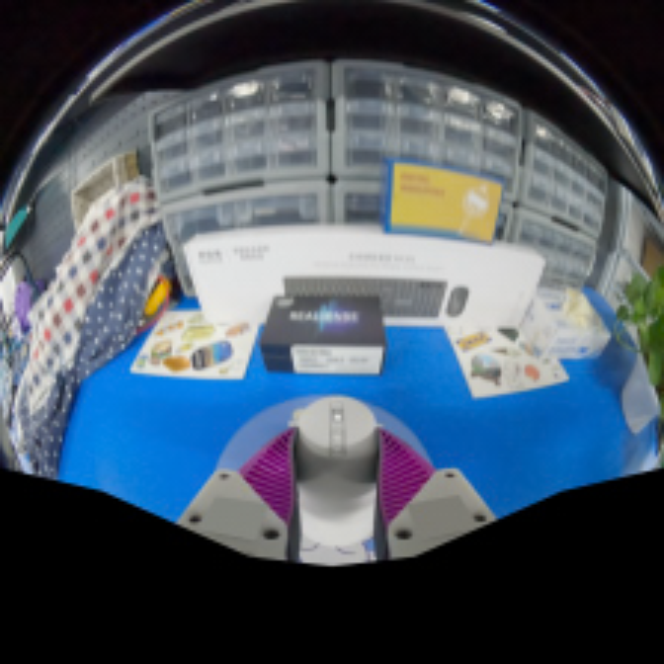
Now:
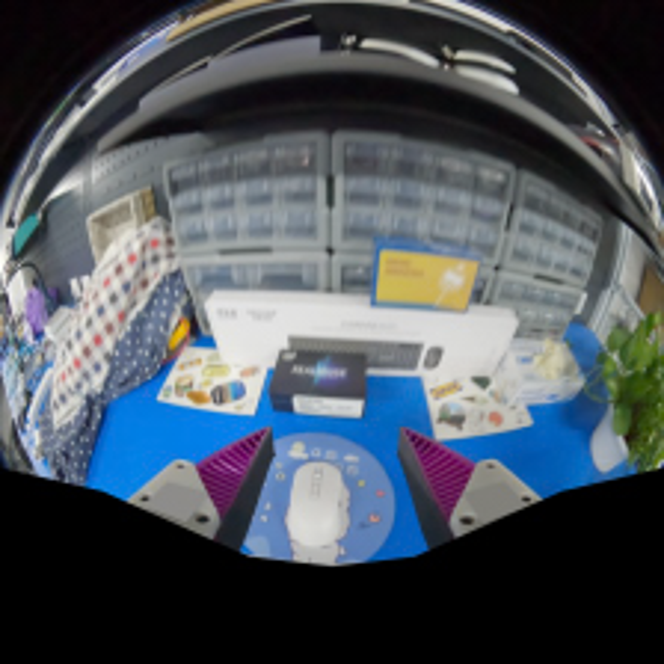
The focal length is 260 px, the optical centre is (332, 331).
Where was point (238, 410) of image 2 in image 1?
[223, 374]
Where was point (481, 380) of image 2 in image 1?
[509, 332]
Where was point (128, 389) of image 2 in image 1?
[101, 363]
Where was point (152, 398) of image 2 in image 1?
[125, 370]
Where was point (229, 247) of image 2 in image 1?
[215, 185]
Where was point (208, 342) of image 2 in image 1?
[191, 304]
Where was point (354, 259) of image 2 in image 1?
[359, 187]
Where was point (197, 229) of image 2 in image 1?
[180, 170]
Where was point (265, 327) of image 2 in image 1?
[255, 269]
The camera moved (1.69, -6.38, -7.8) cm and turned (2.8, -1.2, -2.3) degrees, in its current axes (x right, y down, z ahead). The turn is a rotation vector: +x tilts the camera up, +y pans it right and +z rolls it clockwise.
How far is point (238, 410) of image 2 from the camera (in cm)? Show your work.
In image 1: (223, 374)
Lens distortion: too large to triangulate
Depth ≈ 39.2 cm
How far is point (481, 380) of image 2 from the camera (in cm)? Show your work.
In image 1: (509, 332)
Lens distortion: too large to triangulate
Depth ≈ 43.4 cm
